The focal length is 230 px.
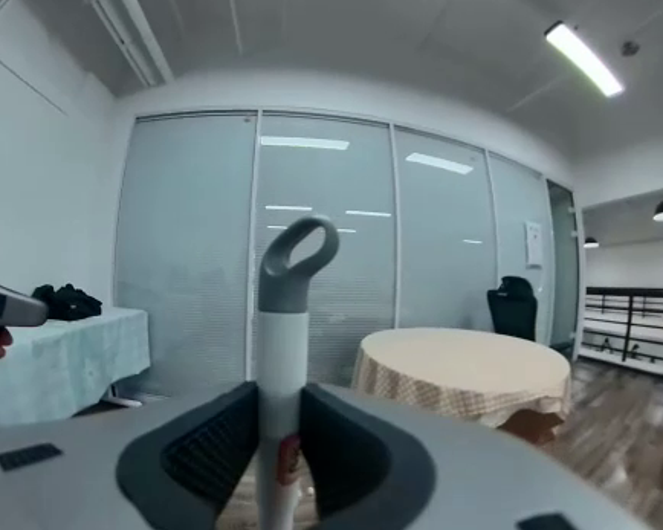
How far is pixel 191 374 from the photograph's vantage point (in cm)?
137.5

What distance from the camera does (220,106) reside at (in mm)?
1470

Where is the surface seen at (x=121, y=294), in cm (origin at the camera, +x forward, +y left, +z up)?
(126.2, 153.2, -21.4)

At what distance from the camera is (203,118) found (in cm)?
145.3

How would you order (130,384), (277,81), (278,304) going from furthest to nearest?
(277,81) → (130,384) → (278,304)

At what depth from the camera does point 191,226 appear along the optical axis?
1.415 metres

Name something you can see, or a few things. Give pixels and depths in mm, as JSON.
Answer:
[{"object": "broom handle", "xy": [277, 378], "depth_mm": 93}]

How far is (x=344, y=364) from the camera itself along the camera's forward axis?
164.1 cm

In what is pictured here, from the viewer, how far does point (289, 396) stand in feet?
0.310

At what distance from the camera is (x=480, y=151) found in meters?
2.052

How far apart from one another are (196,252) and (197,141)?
0.872 m

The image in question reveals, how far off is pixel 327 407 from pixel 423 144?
7.422 ft

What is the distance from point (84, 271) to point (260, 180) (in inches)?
61.46

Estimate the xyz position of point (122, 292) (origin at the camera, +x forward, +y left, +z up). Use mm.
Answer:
(1265, 1517, -202)

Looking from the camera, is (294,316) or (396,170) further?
(396,170)

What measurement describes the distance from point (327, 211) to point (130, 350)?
5.429 feet

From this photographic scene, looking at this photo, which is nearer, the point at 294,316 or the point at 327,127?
the point at 294,316

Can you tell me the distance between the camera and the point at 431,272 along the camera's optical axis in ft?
5.993
